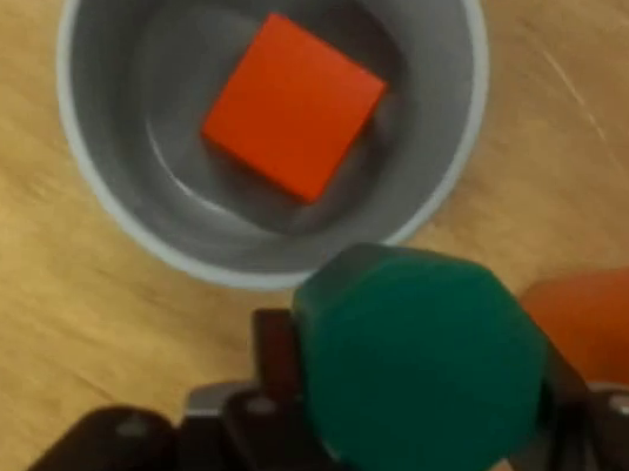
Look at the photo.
Q: If a card slides sideways across the lens and the red-orange block seen at <299, 100> is still visible after the green block seen at <423, 344> is hidden, which side did the card come from, left or right?
A: right
Q: If the picture were mirrored top-to-bottom, would the green block seen at <423, 344> then sit nearer the top edge than the red-orange block seen at <299, 100>?
A: yes
Q: Suppose the red-orange block seen at <299, 100> gets carried past the green block seen at <423, 344> to its far side. Would it go right or left across the image?
A: right
